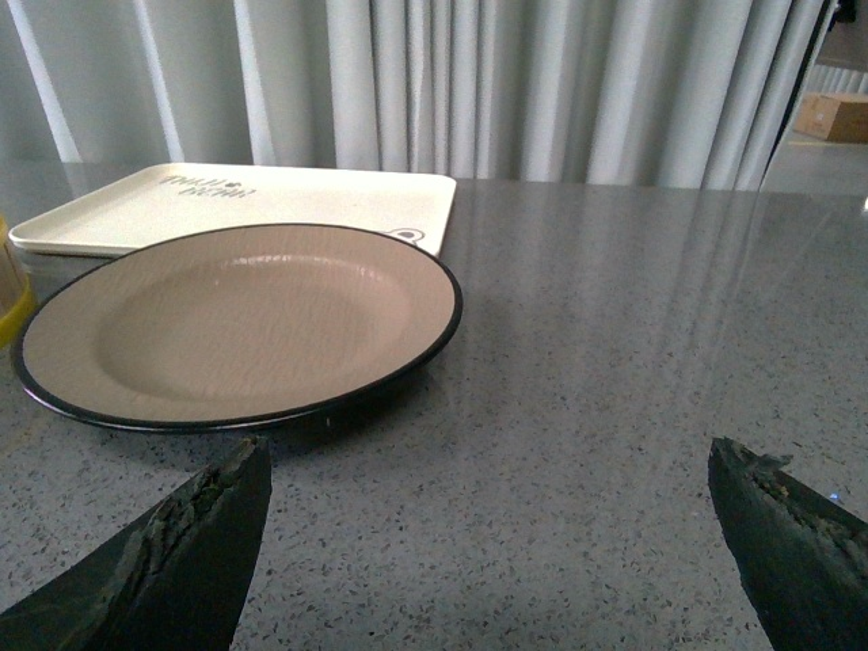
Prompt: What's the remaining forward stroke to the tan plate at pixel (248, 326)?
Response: ~0.208 m.

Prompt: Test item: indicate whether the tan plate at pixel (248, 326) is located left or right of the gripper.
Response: Left.

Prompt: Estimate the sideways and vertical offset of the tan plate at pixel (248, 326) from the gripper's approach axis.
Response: Left: 0.121 m / down: 0.090 m.

